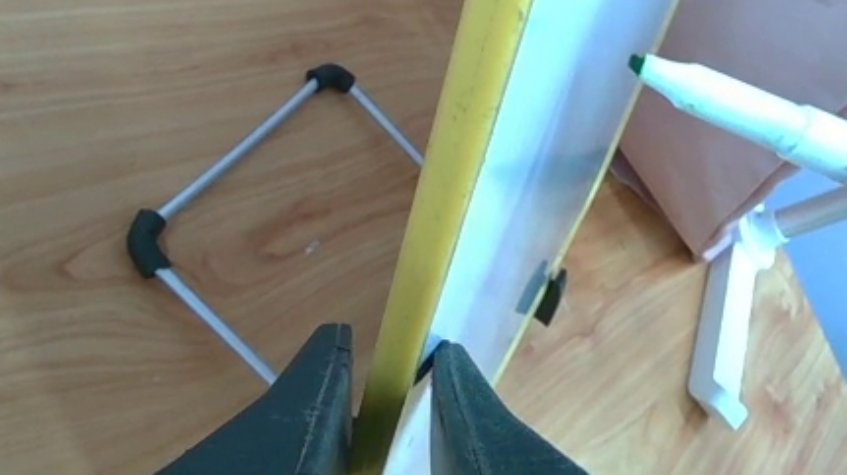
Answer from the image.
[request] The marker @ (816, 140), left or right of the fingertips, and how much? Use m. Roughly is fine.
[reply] Right: 0.07m
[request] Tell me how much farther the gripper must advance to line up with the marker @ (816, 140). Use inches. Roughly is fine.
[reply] 1in
